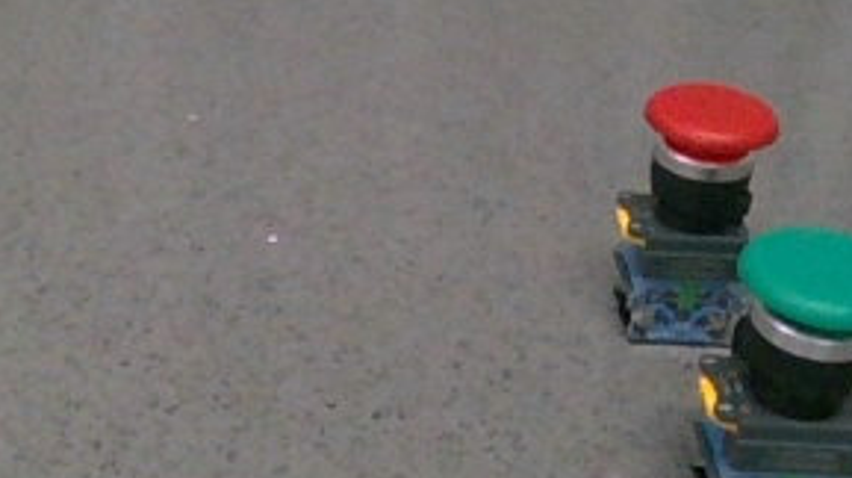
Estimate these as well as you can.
[INFO] the red button at 717,122 span across: 3.5 cm
[INFO] the green button at 826,281 to the red button at 717,122 straight line: 8.2 cm
